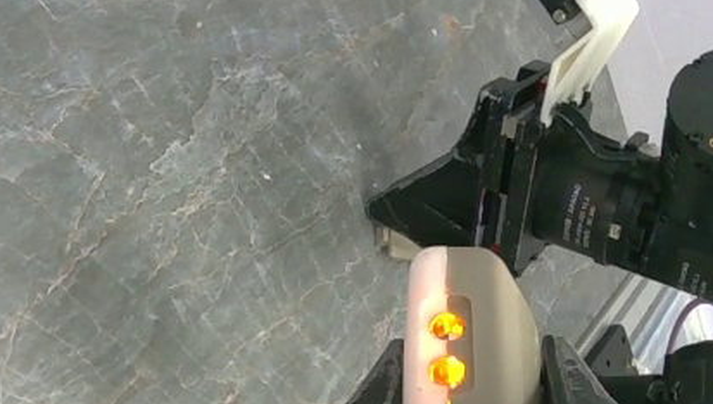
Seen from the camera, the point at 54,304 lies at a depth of 29.7 centimeters.
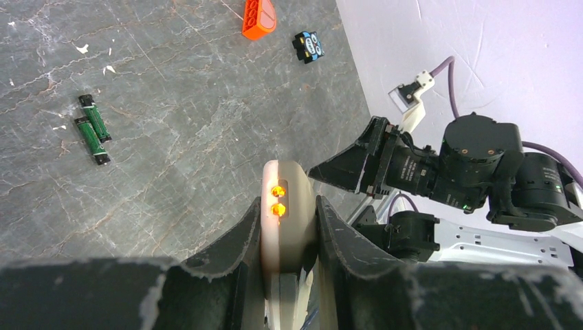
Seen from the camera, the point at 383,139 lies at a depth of 36.9 centimeters.
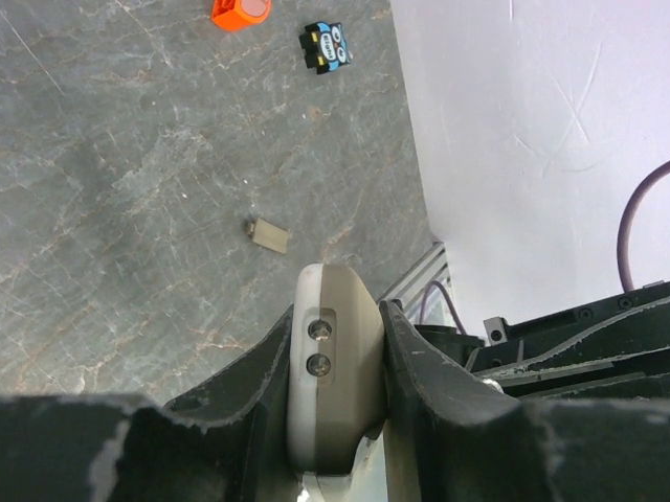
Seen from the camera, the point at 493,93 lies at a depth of 68.8 centimeters.
